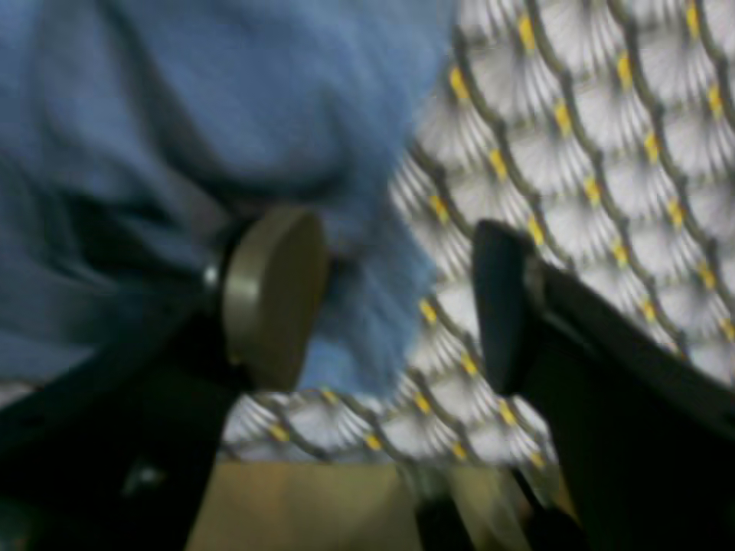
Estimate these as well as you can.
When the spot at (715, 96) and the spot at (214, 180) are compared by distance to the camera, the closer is the spot at (214, 180).
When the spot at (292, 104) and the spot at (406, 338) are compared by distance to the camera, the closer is the spot at (292, 104).
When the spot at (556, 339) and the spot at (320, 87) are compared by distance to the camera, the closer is the spot at (556, 339).
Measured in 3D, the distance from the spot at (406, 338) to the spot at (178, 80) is 113 mm.
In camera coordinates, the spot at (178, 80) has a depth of 117 mm.
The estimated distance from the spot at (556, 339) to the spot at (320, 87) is 88 mm.
